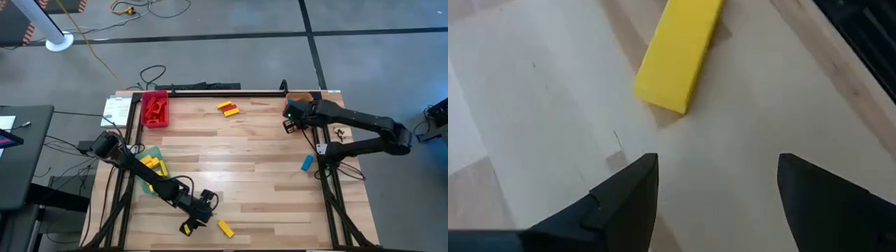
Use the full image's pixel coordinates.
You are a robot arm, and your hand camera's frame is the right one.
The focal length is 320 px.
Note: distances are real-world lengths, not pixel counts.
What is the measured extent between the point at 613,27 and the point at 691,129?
0.223ft

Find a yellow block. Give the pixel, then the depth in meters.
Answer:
(681, 36), 0.149 meters

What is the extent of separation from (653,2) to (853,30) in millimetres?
110

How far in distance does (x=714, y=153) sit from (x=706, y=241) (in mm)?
39

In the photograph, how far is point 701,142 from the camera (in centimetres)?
15.0

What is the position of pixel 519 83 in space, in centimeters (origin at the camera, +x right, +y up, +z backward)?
(-7.3, 2.0, -15.6)

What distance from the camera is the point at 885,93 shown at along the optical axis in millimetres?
158

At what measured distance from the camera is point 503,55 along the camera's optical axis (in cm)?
16.0

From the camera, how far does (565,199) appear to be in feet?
0.465

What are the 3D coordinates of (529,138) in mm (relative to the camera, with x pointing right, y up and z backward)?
(-64, -6, -149)

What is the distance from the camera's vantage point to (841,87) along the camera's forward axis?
159mm

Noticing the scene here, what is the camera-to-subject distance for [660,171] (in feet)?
0.479

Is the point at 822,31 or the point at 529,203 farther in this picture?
the point at 822,31

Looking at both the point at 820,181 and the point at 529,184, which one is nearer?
the point at 820,181

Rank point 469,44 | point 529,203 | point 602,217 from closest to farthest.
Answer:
point 602,217, point 529,203, point 469,44

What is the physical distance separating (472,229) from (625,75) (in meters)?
0.093

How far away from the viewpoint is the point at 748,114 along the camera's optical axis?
154 millimetres

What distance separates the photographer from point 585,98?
0.508 ft
